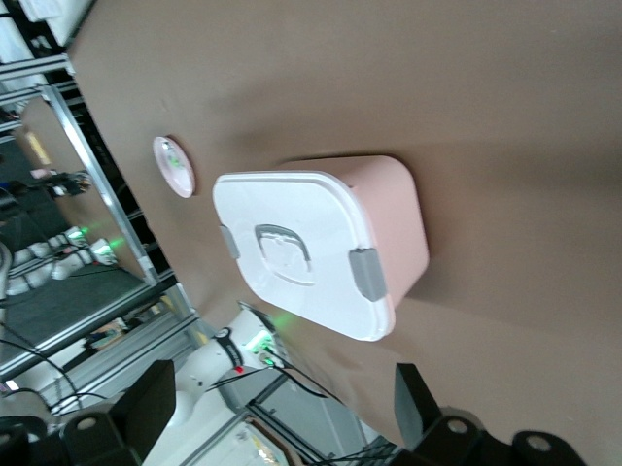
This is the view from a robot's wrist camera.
How much further from the camera does pixel (205, 308) appear to be than pixel (450, 55)? Report lengths in millimetres.
1201
Is it pixel (517, 16) or pixel (515, 214) that's closer to the camera?
pixel (517, 16)
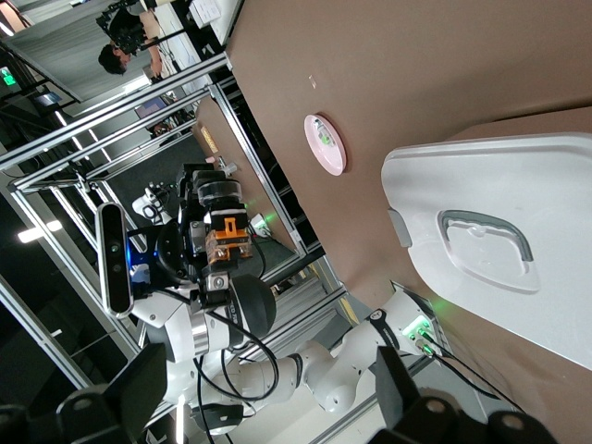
How much further from the camera does pixel (445, 241) appear to be than pixel (570, 145)? Report lengths in millimetres.
192
Is it pixel (193, 217) or pixel (570, 404) that's closer to the camera?
pixel (193, 217)
